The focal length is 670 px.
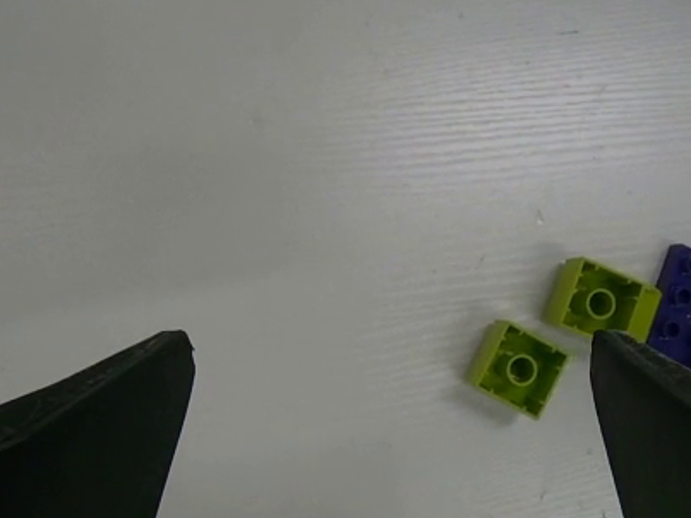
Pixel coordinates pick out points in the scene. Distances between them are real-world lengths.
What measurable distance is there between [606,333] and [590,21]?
0.220m

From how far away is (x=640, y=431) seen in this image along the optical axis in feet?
0.371

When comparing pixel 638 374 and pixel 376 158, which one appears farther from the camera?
pixel 376 158

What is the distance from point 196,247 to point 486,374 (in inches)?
5.33

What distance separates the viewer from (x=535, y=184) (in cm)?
30.2

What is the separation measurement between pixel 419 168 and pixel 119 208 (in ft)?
0.423

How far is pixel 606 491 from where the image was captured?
29.6 centimetres

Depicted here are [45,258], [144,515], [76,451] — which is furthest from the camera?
[45,258]

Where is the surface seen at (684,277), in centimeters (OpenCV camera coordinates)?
(15.6, 0.8, 29.4)

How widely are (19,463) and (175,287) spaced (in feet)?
0.666

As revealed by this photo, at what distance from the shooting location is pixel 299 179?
0.972 ft

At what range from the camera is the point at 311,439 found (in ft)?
0.953

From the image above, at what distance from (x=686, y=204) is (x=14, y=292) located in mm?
300

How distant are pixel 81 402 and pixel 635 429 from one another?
0.307ft

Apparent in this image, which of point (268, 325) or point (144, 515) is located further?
point (268, 325)

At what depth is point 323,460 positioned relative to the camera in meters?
0.290

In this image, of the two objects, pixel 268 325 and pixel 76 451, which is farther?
pixel 268 325

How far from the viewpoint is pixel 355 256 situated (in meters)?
0.296

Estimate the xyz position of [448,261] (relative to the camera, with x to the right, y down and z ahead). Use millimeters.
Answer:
(46, 1, 298)

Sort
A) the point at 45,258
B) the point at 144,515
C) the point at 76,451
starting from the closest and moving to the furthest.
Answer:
the point at 76,451, the point at 144,515, the point at 45,258

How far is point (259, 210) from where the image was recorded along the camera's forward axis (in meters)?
0.295

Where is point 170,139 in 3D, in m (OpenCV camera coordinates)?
(-0.074, -0.051, 0.294)

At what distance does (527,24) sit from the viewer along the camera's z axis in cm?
30.5
